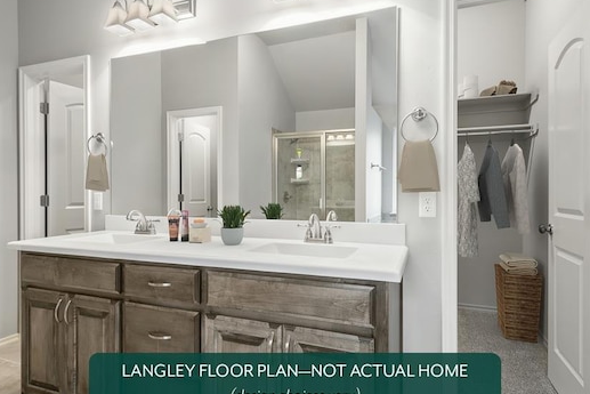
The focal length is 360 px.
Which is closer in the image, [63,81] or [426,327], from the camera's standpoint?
[426,327]

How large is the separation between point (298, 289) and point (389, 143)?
0.90 meters

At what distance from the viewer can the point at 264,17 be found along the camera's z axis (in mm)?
2065

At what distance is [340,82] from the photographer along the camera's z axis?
1.90m

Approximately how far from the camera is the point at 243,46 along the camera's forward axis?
6.99 ft

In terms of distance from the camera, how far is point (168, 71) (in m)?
2.33

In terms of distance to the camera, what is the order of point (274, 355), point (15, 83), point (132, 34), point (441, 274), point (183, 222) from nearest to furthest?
point (274, 355) < point (441, 274) < point (183, 222) < point (132, 34) < point (15, 83)

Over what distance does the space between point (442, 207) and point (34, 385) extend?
2277mm

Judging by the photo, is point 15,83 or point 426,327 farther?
point 15,83

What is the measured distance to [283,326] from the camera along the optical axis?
138 cm

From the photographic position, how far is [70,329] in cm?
182

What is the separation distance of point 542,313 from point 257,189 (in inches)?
94.5

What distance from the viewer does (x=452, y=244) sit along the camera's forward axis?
65.4 inches

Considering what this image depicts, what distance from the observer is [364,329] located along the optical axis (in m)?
1.26

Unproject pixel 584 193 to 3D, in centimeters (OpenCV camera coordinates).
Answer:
(138, -2, 164)

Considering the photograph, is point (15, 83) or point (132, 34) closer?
point (132, 34)

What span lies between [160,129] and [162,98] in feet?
0.66

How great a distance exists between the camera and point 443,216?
1678mm

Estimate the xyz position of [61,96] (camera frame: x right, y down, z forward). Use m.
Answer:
(-1.91, -0.82, 3.00)

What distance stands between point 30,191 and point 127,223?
1.02 metres

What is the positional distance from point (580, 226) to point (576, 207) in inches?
3.9

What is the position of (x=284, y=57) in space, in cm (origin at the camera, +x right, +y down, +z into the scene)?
(-6, -80, 205)

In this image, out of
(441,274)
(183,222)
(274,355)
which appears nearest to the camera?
(274,355)
